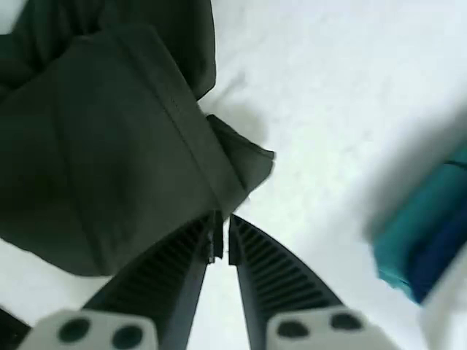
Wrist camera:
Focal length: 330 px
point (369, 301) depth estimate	26.4 cm.
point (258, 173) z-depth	21.4 cm.
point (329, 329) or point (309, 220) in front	Point (329, 329).
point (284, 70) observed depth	20.2 cm.
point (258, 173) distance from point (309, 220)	5.7 cm.
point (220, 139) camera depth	20.6 cm.
